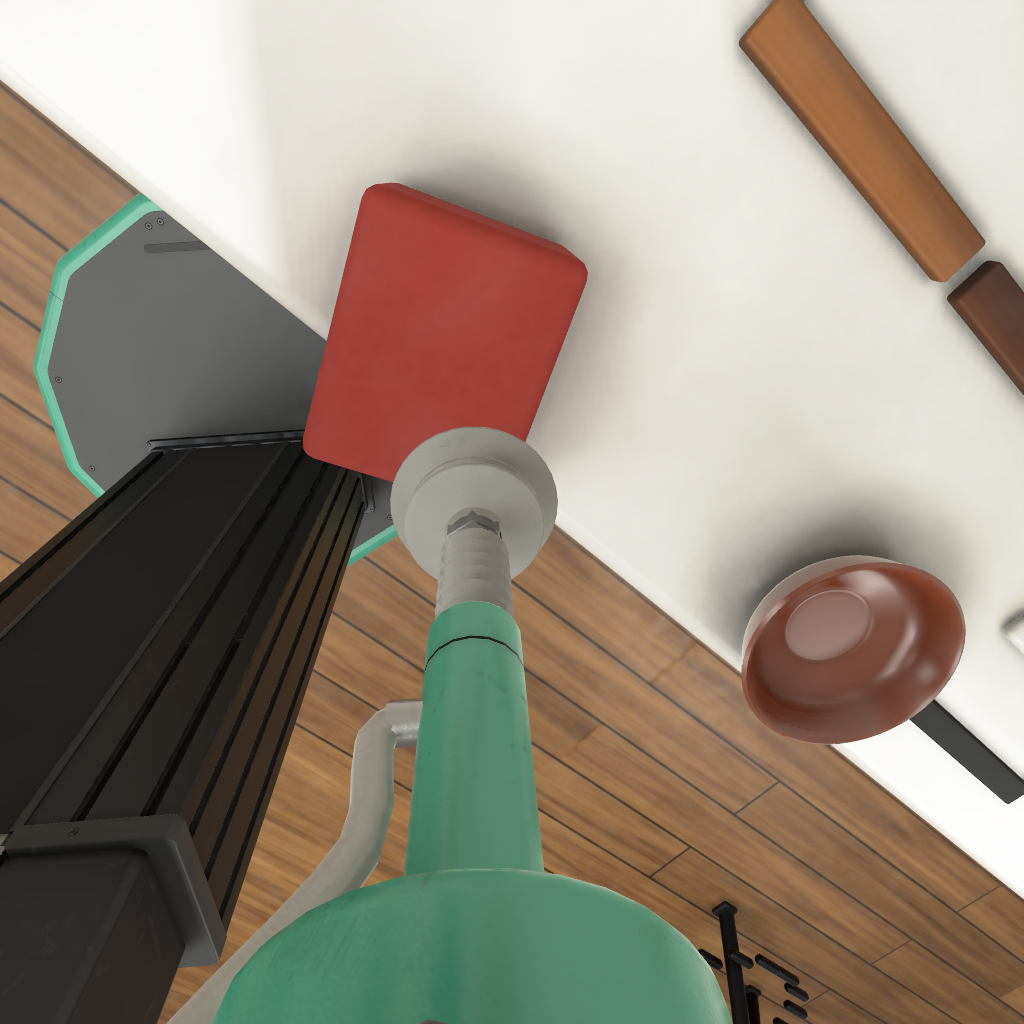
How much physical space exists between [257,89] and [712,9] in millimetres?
170

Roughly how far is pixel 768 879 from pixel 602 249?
192.9cm

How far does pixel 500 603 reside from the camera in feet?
0.45

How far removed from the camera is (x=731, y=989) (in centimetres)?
170.4

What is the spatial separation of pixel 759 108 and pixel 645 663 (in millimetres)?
1310

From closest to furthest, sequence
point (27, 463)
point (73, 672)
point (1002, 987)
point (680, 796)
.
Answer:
point (73, 672) < point (27, 463) < point (680, 796) < point (1002, 987)

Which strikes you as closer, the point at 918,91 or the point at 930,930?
the point at 918,91

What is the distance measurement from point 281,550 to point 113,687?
0.21m

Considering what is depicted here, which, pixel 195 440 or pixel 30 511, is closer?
pixel 195 440

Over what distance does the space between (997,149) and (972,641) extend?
249 millimetres

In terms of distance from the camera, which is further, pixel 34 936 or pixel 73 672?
pixel 73 672

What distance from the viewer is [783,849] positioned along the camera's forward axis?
5.741ft

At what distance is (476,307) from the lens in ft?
0.80

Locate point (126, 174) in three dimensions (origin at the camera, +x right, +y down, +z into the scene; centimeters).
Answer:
(-15.1, -13.2, 27.6)

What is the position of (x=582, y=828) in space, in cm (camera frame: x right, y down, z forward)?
(16.8, 75.5, 168.5)

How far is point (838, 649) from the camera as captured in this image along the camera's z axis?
380 millimetres

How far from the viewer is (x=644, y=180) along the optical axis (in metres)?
0.28

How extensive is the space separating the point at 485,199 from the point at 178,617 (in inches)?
17.66

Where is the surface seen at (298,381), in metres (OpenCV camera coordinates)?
(-0.284, -0.174, 0.940)

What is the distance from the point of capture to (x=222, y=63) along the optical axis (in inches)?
10.20

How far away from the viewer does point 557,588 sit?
1392 mm

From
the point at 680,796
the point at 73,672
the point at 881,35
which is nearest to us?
the point at 881,35

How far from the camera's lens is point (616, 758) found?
159.3 centimetres
